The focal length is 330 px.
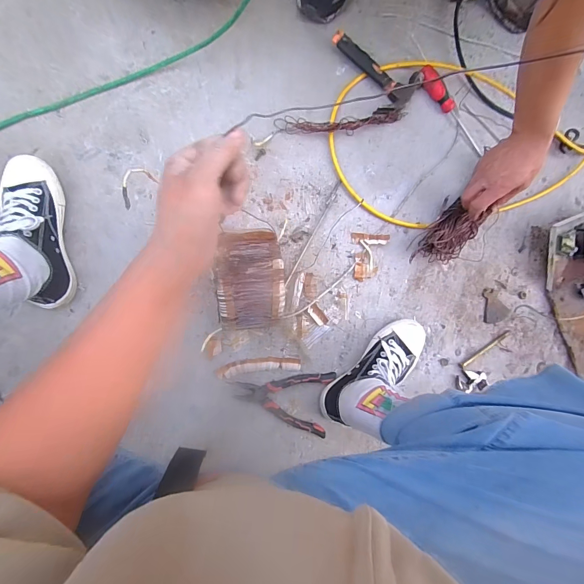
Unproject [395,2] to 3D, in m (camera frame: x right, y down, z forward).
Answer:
(0.217, -0.606, 0.699)

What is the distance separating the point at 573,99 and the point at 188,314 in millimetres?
998

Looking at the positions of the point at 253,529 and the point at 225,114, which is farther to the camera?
the point at 225,114

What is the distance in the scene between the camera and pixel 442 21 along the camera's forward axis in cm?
72.1

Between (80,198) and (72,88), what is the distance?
19.9 centimetres

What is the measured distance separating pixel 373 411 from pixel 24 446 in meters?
0.443

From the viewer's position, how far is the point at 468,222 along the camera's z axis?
2.224 ft

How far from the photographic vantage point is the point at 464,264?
724mm

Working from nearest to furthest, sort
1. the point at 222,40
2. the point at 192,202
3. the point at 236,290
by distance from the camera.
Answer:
the point at 192,202
the point at 236,290
the point at 222,40

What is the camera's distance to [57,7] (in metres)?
0.583

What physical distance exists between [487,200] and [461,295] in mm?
206

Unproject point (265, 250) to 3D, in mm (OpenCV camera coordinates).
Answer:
(-39, -61, 493)

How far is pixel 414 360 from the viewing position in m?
0.657

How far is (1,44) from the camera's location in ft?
1.859

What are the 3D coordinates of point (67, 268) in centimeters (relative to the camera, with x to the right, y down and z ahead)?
(-36.9, -3.8, 54.8)

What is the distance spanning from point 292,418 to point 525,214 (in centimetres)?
67.4

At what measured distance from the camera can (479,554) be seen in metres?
0.293

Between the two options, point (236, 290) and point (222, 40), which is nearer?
point (236, 290)

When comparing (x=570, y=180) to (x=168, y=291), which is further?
(x=570, y=180)

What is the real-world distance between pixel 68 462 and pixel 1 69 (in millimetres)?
684

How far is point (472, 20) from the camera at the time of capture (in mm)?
735

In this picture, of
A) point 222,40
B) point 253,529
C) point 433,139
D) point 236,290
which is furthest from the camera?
point 433,139

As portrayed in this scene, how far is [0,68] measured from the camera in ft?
1.854
